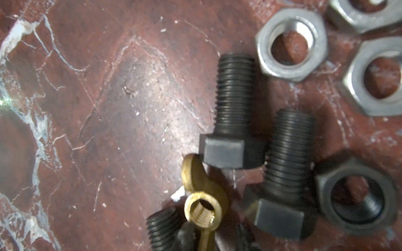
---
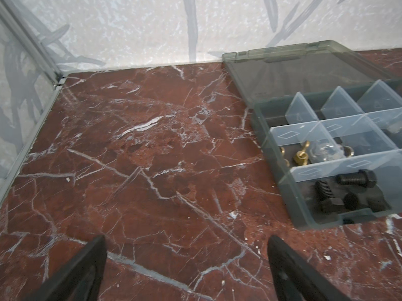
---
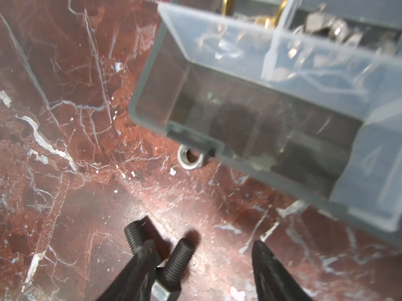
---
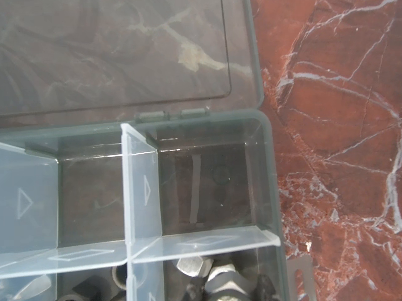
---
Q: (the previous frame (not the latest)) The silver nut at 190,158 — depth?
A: 154 mm
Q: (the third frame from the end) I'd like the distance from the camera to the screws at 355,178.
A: 271 mm
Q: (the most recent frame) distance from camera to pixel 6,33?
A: 198 mm
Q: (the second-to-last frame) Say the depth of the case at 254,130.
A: 141 mm
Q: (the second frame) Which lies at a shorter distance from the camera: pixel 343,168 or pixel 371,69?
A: pixel 343,168
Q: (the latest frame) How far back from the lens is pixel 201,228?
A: 151 mm
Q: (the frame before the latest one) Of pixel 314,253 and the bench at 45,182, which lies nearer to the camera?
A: pixel 314,253
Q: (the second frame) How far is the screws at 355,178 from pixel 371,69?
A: 278 mm
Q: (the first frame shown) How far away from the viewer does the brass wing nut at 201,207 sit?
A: 102 mm
